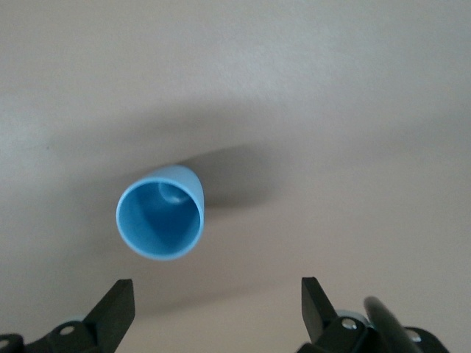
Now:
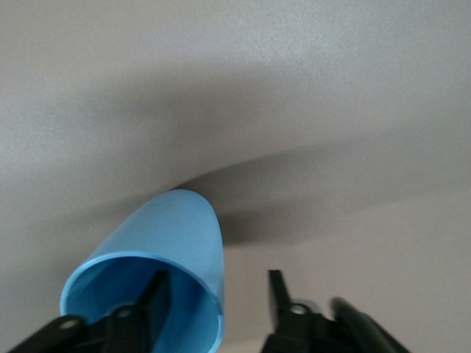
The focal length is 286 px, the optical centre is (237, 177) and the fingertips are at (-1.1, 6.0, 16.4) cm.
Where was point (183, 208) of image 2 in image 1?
[184, 170]
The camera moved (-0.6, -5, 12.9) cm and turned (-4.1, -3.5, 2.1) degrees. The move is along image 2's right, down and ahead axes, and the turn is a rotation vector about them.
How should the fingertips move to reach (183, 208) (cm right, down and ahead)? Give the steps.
In image 1: (184, 170)
Lens distortion: small
With the camera's turn undone = (184, 170) rotated by (4.1, 3.5, -2.1) degrees = (201, 151)
Disparity in y = 151 - 208 = -57 px
Pixels from centre = 151 - 177 = -26 px
Depth = (focal length × move down - pixels from centre × move ahead) / disparity = (286 × (-5) - (-26) × 12.9) / (-57) = (-1430 - (-335.4)) / (-57) = -1094.6 / (-57) = 19.2 cm
Right of the camera = (x - centre x) × depth / focal length = (183 - 237) × 19.2 / 286 = -3.6 cm
Down from the camera = (y - centre y) × depth / focal length = (208 - 177) × 19.2 / 286 = 2.1 cm
From the fingertips = (right, down, depth) - fingertips = (-3.6, 2.1, 19.2) - (-1.1, 6.0, 16.4) = (-2.5, -3.9, 2.8) cm
Between the fingers? no
